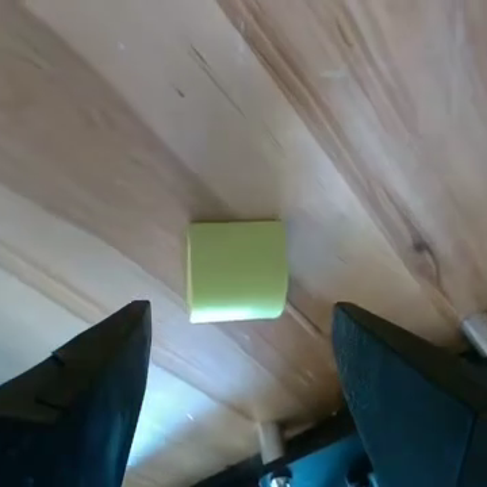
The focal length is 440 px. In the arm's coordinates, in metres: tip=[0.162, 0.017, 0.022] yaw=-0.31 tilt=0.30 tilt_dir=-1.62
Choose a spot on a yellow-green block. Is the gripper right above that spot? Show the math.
Yellow-green block: pixel (238, 264)
Spot straight below the gripper: (235, 252)
Error right in the image ≈ 0.001 m
Error up in the image ≈ -0.004 m
Image right, in the arm's axes = (cos(yaw), sin(yaw)) = (cos(-0.31), sin(-0.31)) = (0.952, -0.305)
Image up, in the arm's axes = (-sin(yaw), cos(yaw)) = (0.305, 0.952)
Move = error right × image right + error up × image up = 0.001 × (0.952, -0.305) + (-0.004) × (0.305, 0.952) = (0.000, -0.004) m
New position = tip + move = (0.162, 0.017) + (0.000, -0.004) = (0.162, 0.013) m
Distance to move = √(0.000² + (-0.004)²) = 0.004 m
Lined up (within 0.02 m)? 0.004 < 0.02, so yes
